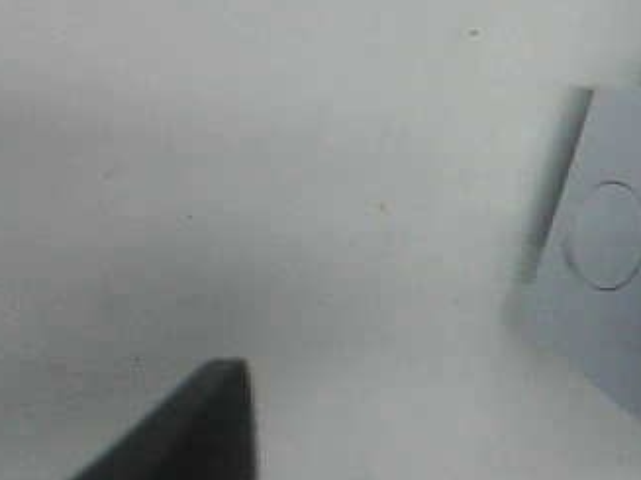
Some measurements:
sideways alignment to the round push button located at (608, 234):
Right 5.2 cm
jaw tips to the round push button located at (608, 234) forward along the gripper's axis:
18.7 cm
